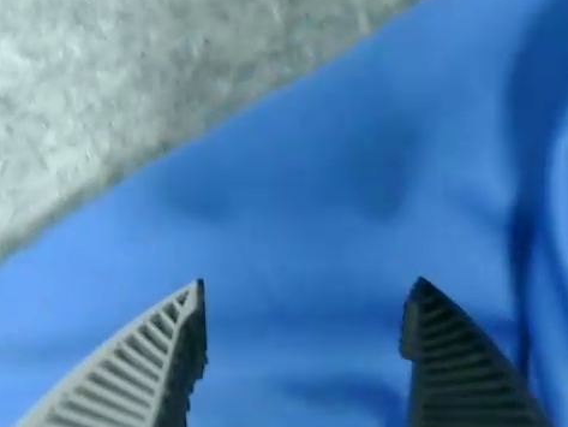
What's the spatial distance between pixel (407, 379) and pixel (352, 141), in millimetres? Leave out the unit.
72
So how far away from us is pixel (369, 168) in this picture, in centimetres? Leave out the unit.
15.4
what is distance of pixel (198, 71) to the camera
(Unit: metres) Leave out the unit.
0.149
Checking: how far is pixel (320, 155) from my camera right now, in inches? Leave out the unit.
6.0
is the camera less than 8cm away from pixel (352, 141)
no
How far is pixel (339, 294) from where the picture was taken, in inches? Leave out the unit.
6.3
